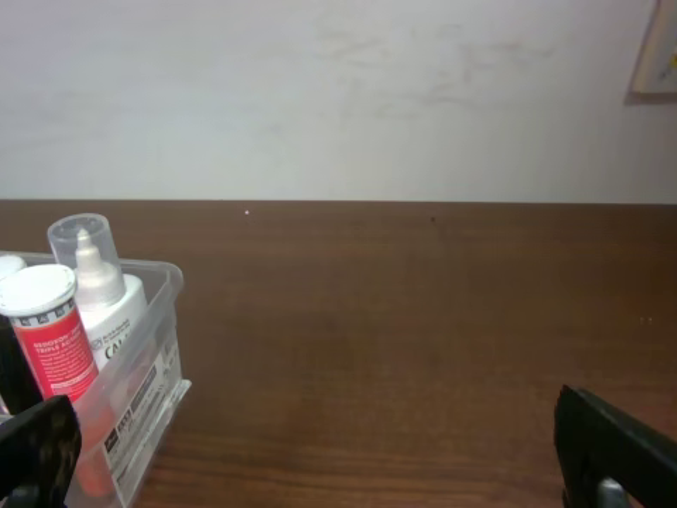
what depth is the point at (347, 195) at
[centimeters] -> Roughly 62.3 cm from the viewpoint.
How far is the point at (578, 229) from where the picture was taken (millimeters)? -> Estimated at 566 mm.
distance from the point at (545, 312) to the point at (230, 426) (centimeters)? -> About 28.6 cm apart.
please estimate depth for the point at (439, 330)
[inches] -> Looks like 15.3 in.
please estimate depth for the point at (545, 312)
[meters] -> Estimated at 0.417 m.
